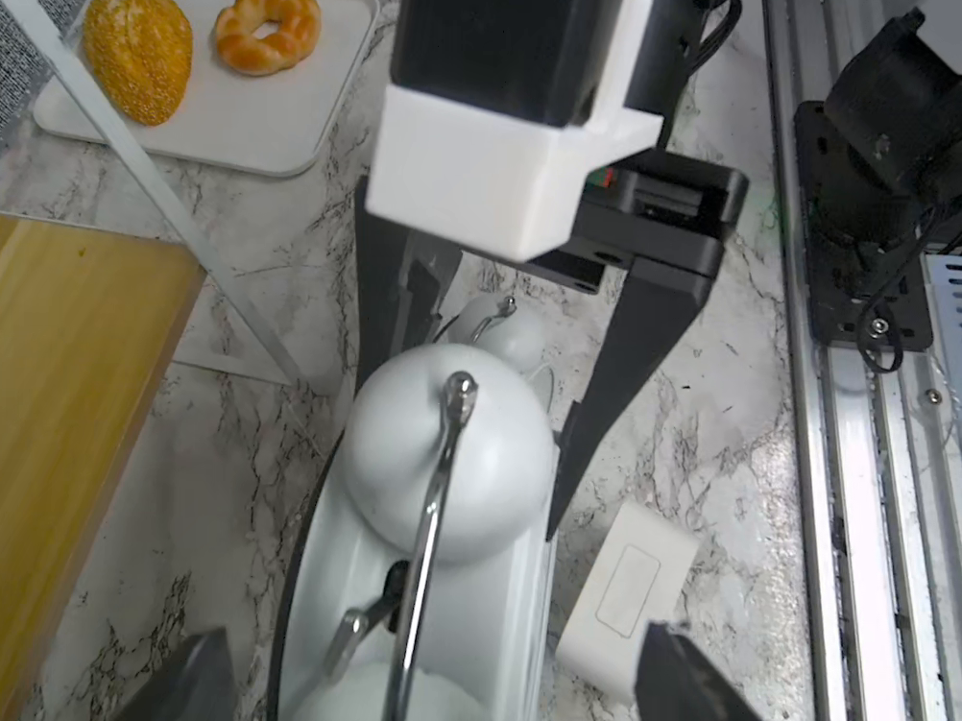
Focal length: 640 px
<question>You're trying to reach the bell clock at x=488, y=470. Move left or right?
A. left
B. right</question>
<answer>B.</answer>
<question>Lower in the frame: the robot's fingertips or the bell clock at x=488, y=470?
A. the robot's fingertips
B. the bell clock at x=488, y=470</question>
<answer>A.</answer>
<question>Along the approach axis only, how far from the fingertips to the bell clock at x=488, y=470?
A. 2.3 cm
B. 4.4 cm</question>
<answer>B.</answer>
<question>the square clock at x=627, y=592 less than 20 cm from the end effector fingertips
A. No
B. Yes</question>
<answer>A.</answer>
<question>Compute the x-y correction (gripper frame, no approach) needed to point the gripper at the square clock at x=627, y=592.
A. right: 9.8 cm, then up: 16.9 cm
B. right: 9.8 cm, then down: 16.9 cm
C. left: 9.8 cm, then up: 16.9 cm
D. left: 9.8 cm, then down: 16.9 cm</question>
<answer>B.</answer>
